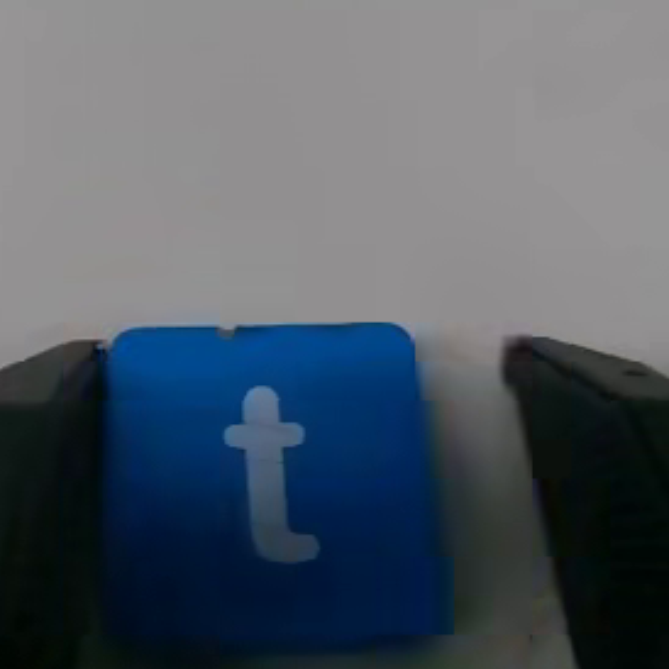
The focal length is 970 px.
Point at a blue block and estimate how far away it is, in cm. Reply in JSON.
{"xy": [272, 491], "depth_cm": 9.1}
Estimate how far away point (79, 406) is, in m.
0.084
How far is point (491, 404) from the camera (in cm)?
10.4
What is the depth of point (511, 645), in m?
0.092
